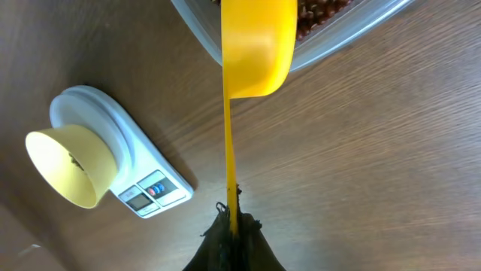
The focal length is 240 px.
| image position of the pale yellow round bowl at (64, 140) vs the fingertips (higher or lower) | higher |
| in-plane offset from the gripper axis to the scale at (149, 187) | 13 centimeters left / 15 centimeters down |
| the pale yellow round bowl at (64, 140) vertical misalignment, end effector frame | 5 centimeters down |
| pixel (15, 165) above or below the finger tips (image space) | above |
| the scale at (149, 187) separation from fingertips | 30 centimeters |
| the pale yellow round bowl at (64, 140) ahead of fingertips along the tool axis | 18 centimeters |
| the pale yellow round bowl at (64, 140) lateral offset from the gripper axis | 20 centimeters left |
